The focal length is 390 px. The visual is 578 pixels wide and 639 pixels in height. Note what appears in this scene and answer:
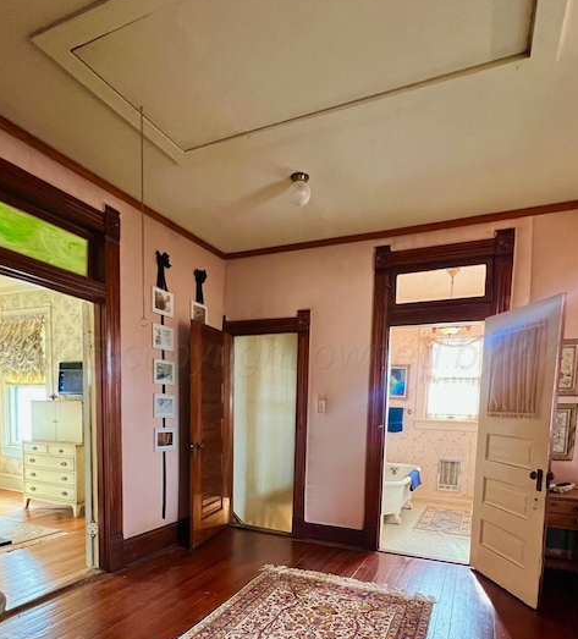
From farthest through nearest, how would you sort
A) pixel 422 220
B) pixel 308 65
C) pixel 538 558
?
pixel 422 220 > pixel 538 558 > pixel 308 65

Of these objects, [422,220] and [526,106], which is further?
[422,220]

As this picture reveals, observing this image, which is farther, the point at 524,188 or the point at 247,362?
the point at 247,362

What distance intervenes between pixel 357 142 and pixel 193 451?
2731 millimetres

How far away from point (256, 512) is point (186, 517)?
1.31 m

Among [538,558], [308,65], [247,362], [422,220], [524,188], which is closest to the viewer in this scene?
[308,65]

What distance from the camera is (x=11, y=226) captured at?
248 centimetres

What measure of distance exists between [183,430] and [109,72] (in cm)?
279

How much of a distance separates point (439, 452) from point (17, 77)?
5669mm

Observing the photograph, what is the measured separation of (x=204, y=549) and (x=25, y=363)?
376cm

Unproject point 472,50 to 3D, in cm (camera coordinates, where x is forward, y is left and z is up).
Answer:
(181, -80, 115)

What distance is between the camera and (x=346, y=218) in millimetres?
3478

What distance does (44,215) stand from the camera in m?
2.67

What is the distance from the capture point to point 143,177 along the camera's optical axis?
9.54ft

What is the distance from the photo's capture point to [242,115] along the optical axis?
224 cm

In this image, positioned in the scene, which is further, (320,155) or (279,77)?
(320,155)

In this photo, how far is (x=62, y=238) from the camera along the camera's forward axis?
2.78m

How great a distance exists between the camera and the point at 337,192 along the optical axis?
3.05 metres

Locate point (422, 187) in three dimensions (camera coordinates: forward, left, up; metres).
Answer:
(2.96, -0.98, 0.95)

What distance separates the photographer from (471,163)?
2.65 metres

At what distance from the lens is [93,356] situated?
2.93 metres

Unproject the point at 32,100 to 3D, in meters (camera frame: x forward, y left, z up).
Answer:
(2.18, 1.36, 1.14)

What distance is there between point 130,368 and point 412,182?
2586 mm
